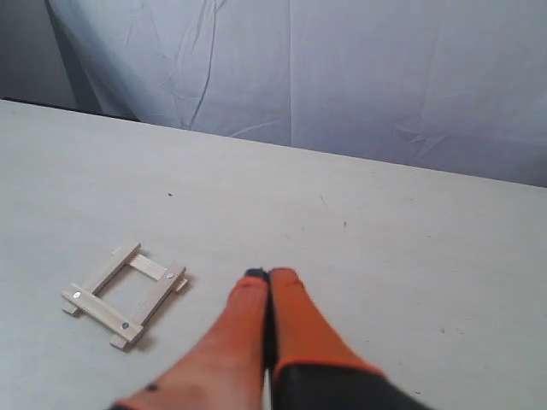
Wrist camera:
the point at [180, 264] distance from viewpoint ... 0.503 m.
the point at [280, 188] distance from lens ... 0.645 m.
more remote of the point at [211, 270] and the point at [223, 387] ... The point at [211, 270].
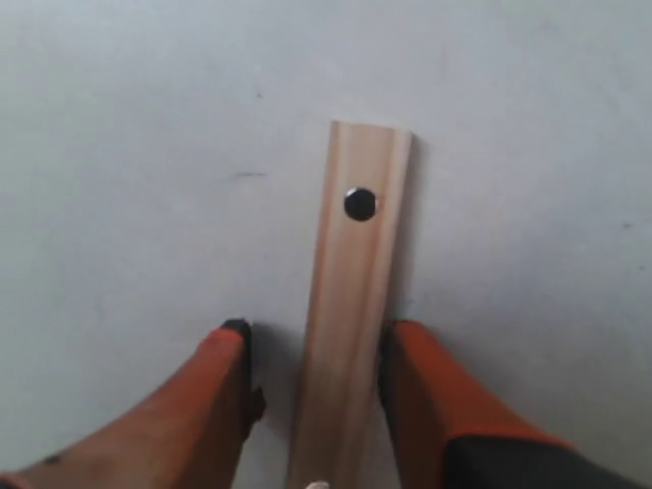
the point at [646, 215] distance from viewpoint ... 0.115 m.
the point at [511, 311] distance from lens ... 0.122 m.
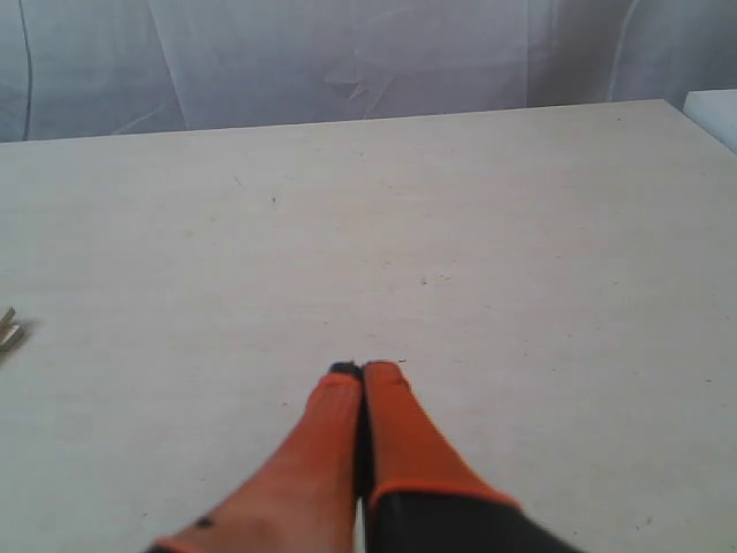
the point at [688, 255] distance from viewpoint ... 0.425 m.
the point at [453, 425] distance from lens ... 0.317 m.
